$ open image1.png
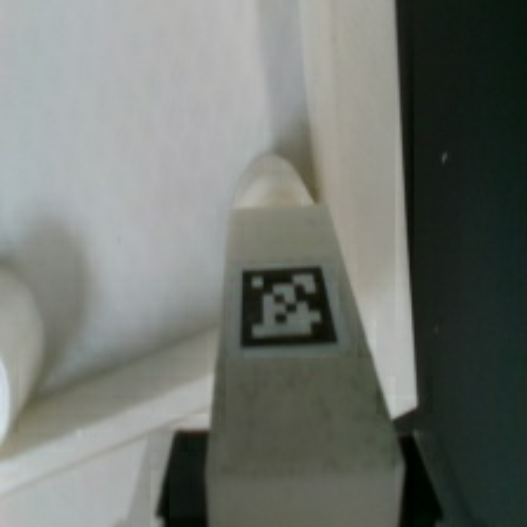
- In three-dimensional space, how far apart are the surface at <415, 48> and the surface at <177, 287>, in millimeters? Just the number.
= 111
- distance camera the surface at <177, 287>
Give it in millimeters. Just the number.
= 155
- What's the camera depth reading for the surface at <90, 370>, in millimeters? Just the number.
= 158
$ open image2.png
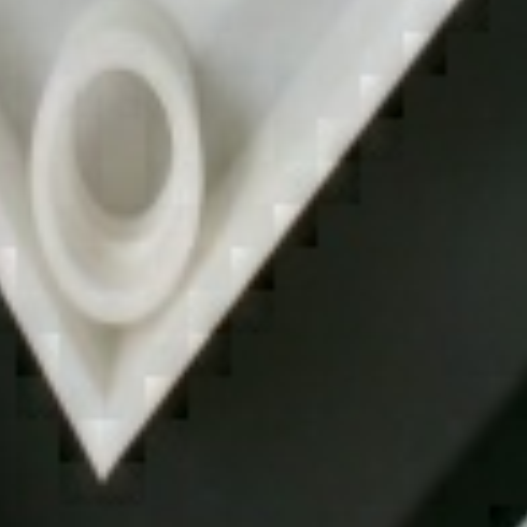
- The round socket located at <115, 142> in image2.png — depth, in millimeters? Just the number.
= 182
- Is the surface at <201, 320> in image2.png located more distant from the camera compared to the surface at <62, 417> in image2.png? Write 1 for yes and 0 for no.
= 0
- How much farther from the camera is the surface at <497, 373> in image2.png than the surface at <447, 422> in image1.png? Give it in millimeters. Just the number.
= 27
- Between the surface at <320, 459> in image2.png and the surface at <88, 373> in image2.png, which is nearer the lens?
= surface at <88, 373> in image2.png
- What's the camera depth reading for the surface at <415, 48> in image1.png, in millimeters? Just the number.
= 148
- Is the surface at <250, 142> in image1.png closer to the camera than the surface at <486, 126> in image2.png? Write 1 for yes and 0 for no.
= 1
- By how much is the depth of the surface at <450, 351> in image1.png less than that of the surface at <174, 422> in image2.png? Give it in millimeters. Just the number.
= 26
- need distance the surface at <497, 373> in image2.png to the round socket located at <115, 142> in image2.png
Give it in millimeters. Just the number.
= 94
